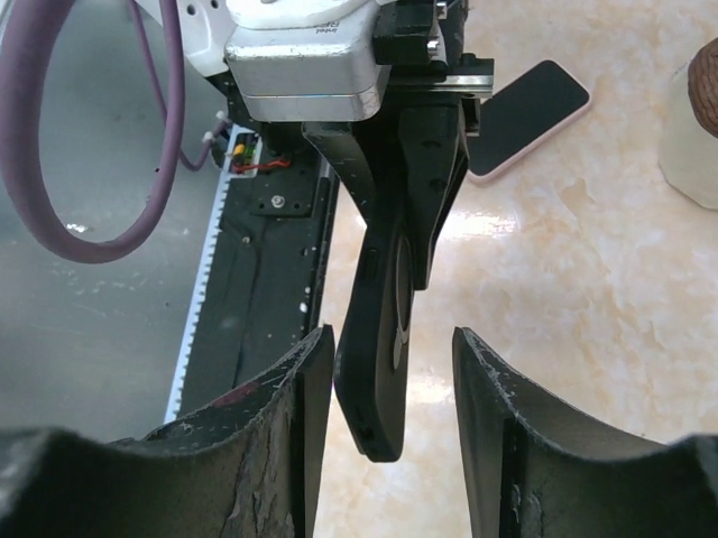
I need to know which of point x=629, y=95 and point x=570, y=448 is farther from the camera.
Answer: point x=629, y=95
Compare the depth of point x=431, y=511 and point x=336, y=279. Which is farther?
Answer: point x=336, y=279
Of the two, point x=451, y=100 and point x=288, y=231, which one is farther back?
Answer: point x=288, y=231
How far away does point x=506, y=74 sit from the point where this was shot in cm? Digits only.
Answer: 51.7
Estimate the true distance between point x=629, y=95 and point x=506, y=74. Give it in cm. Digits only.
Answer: 13.0
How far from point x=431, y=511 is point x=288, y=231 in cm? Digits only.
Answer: 30.4
